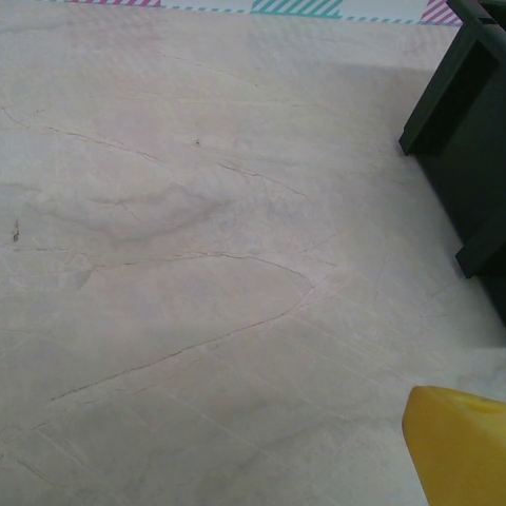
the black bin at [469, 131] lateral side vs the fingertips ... right
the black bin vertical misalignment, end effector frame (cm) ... 3.8 up
